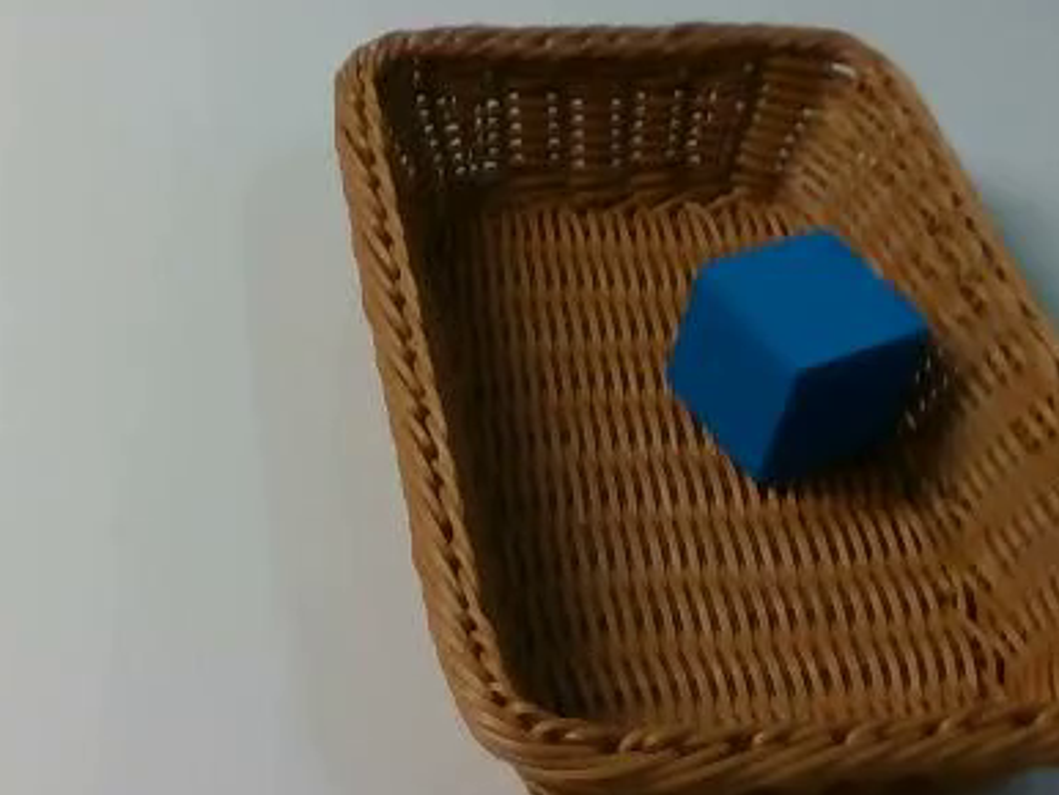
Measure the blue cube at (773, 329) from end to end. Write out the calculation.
Real size ≈ 7.8 cm
Edges: (714, 263), (876, 442)
Size in pixels = √((876 − 714)² + (442 − 263)²) = 241 px
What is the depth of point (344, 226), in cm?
60.8
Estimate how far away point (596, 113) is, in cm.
59.9
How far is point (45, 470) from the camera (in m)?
0.52
